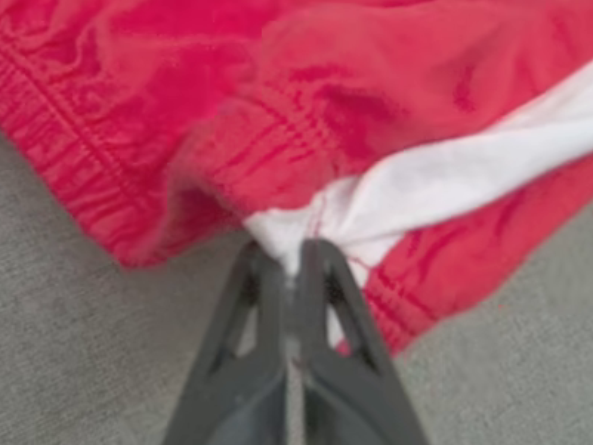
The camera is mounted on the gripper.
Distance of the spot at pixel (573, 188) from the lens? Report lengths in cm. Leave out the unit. 13.3
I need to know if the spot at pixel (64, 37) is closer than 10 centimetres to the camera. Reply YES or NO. NO
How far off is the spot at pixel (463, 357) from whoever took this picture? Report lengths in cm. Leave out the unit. 25.2
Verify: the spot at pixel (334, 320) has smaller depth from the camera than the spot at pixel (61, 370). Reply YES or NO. YES
